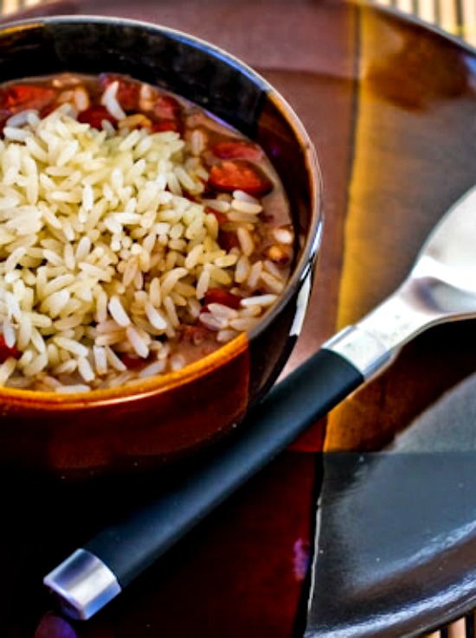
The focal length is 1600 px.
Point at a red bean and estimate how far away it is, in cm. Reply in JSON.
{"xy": [239, 178], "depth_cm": 40.8}
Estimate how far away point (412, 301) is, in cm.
42.4
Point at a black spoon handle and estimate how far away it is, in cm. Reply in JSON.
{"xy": [202, 486], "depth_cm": 37.6}
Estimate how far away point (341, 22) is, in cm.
49.9
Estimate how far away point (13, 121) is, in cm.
42.2
